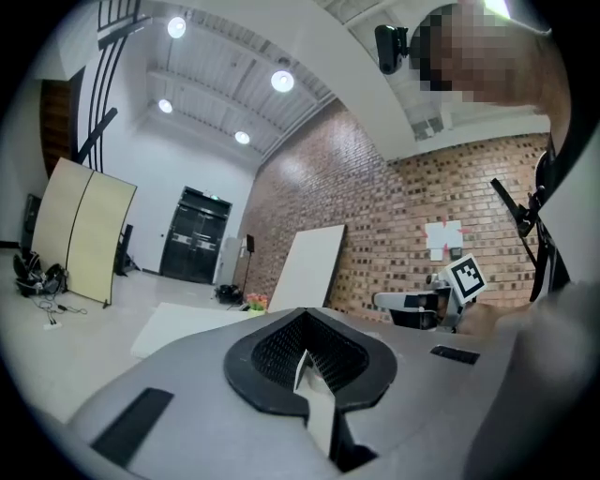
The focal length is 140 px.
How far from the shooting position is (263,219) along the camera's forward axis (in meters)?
3.621

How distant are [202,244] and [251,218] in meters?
2.223

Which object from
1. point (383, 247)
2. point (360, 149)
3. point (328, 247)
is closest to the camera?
point (383, 247)

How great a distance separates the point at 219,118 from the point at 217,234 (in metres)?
4.597

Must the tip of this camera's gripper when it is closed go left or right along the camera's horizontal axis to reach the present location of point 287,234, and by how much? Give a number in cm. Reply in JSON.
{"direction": "left", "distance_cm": 28.1}

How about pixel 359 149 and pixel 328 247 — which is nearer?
pixel 328 247

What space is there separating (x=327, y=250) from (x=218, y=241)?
16.057 feet

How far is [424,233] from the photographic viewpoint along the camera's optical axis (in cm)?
97.5

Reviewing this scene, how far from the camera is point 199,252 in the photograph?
177.63 inches

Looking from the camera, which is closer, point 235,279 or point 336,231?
point 336,231

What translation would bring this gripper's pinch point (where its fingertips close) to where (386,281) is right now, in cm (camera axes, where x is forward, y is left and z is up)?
(101.8, -74.5, -33.0)

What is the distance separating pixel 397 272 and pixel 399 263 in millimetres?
78

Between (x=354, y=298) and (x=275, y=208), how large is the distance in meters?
2.655

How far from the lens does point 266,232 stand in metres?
3.274

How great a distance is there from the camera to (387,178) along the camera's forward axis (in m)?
1.350

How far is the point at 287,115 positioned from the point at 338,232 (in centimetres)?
489.8

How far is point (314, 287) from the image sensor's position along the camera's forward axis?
1.451 metres

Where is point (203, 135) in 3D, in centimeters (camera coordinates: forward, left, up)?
(422.7, 394.2, 415.6)

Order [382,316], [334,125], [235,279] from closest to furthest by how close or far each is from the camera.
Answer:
1. [382,316]
2. [334,125]
3. [235,279]

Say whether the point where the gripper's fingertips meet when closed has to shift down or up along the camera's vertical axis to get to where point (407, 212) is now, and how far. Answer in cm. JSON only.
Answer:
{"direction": "up", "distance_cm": 30.1}

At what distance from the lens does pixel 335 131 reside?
2333 mm

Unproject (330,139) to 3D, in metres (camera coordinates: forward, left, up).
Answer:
(2.382, -0.544, 1.936)

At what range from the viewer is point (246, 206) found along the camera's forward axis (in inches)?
219.83

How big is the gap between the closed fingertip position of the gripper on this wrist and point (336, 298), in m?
1.527

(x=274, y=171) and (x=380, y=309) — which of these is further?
(x=274, y=171)

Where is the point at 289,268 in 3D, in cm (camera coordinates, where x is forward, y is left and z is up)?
(193.4, 18.2, -41.3)

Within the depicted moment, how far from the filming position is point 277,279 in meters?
2.415
